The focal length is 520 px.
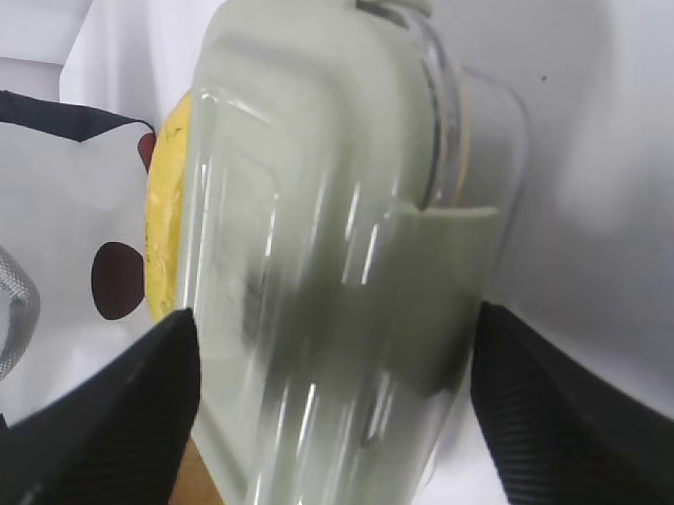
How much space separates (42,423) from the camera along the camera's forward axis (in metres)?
0.074

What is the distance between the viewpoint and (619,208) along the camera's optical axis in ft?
0.369

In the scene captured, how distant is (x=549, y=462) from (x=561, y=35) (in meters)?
0.093

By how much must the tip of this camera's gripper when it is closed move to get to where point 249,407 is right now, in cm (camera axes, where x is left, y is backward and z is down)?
(2.1, -0.8, 1.8)

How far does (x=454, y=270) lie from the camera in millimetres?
97

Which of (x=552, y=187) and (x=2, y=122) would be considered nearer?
(x=552, y=187)

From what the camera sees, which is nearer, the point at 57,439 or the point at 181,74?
the point at 57,439

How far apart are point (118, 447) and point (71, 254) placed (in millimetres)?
300

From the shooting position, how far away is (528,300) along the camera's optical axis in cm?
13.3

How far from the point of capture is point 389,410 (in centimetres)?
10.6

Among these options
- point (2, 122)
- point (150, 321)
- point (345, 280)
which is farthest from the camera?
point (150, 321)

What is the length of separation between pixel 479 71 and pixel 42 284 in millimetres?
303

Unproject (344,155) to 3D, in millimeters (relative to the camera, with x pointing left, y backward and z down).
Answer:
(-1, -92, -14)

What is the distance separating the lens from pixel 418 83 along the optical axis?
9.0 centimetres

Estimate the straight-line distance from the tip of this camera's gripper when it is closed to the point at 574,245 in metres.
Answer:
0.061

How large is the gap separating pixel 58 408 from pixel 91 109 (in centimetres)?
35.8

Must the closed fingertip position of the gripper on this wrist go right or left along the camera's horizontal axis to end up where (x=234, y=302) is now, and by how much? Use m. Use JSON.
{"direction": "left", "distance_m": 0.026}

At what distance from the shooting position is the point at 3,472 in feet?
0.204

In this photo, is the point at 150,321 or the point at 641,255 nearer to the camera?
the point at 641,255

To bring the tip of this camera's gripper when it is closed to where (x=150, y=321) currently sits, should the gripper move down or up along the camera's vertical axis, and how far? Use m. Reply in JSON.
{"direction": "down", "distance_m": 0.039}

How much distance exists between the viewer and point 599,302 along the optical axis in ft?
0.385

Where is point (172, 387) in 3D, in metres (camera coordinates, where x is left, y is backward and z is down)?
(0.032, -0.101, 0.030)

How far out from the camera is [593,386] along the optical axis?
0.083m

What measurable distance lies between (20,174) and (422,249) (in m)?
0.317

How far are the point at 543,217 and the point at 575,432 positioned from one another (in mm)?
65

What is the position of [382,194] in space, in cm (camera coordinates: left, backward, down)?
(-0.8, -8.9, -0.7)

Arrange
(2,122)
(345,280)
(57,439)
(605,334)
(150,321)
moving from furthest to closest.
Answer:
1. (150,321)
2. (2,122)
3. (605,334)
4. (345,280)
5. (57,439)
